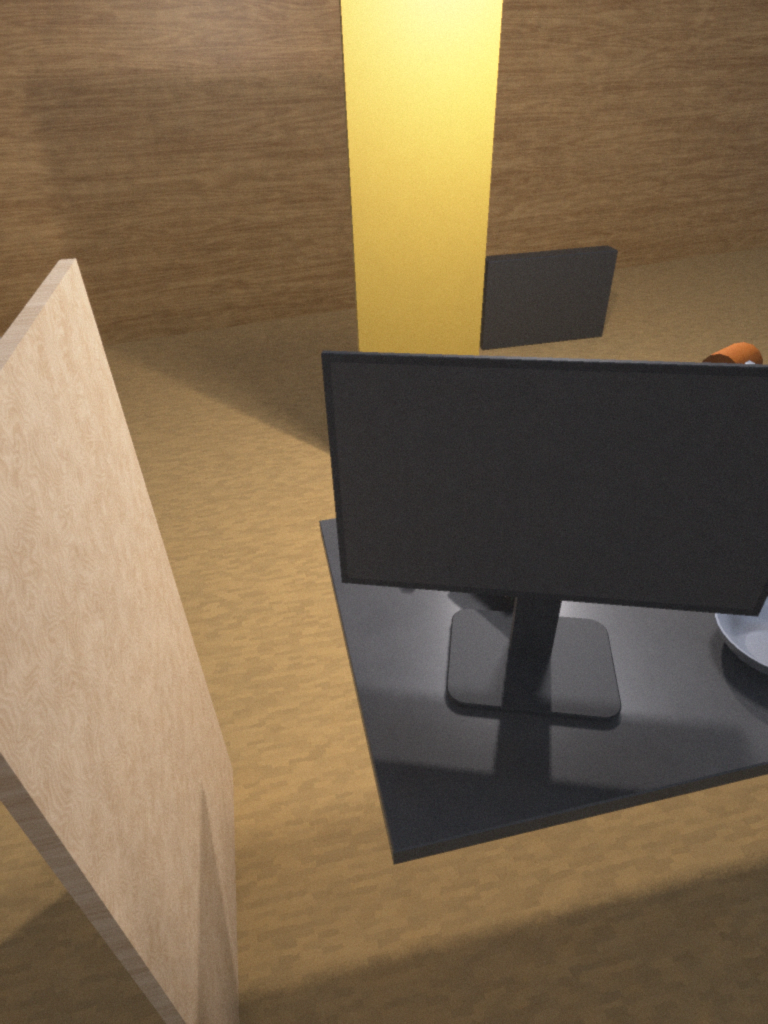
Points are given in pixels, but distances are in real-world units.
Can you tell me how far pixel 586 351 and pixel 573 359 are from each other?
3144mm

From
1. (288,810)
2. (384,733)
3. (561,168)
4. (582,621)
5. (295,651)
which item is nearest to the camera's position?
(384,733)

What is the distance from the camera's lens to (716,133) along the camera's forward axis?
4.395m

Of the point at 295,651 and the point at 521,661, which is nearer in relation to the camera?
the point at 521,661

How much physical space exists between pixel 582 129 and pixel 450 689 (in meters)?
4.382

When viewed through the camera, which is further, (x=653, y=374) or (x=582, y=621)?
(x=582, y=621)

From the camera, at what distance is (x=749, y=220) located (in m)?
4.910

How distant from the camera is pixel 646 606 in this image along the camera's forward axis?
2.492 feet

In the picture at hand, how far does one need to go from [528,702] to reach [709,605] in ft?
0.808

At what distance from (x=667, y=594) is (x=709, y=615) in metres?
0.228

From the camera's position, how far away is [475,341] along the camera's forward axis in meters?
2.336

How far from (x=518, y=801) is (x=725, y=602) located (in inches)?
13.17

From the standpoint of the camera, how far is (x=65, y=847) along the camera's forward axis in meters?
0.511

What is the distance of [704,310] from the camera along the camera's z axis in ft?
13.016

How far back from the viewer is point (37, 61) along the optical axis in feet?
9.703

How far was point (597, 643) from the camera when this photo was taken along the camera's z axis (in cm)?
86.6

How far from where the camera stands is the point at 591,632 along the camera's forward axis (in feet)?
2.894

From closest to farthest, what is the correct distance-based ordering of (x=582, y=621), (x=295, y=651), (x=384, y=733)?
(x=384, y=733) → (x=582, y=621) → (x=295, y=651)

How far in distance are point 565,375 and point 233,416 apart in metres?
2.569

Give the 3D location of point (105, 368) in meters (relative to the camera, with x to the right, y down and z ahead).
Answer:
(-0.390, -0.201, 0.877)

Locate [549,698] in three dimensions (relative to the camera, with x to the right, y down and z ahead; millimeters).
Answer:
(210, 237, 796)

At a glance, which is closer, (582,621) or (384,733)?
(384,733)

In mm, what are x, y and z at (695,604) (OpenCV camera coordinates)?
(371, 110, 746)
